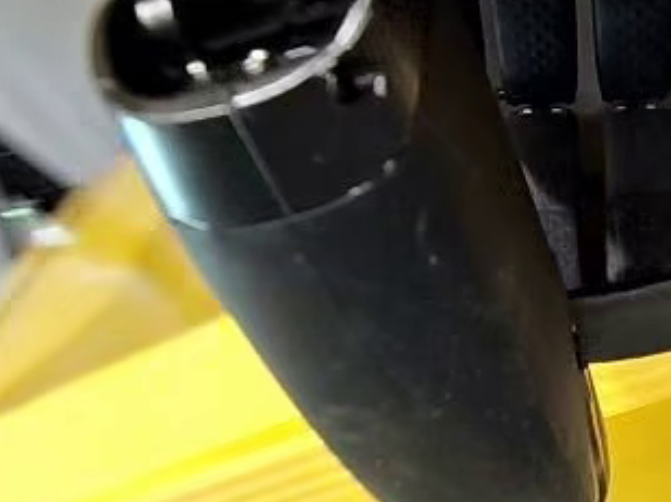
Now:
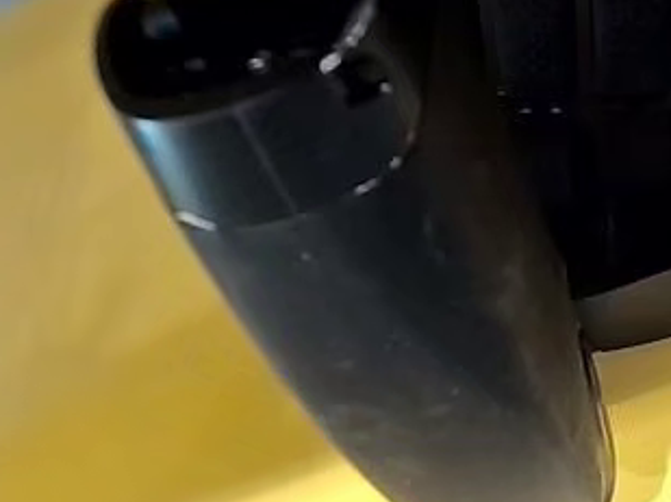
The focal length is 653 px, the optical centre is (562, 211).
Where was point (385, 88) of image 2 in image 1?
on the gripper
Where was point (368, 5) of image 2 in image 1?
on the gripper
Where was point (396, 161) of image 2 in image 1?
on the gripper
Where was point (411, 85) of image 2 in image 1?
on the gripper
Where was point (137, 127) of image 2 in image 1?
on the gripper
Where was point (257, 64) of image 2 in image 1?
on the gripper
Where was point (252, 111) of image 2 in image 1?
on the gripper
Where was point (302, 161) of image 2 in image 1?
on the gripper
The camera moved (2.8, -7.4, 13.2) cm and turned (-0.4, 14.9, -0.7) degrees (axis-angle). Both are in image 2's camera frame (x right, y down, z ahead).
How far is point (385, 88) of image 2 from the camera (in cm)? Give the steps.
Match in image 1: it moves with the camera, so can't triangulate
Estimated depth ≈ 5.0 cm
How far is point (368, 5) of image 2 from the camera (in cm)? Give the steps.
Match in image 1: it moves with the camera, so can't triangulate
Estimated depth ≈ 5.0 cm
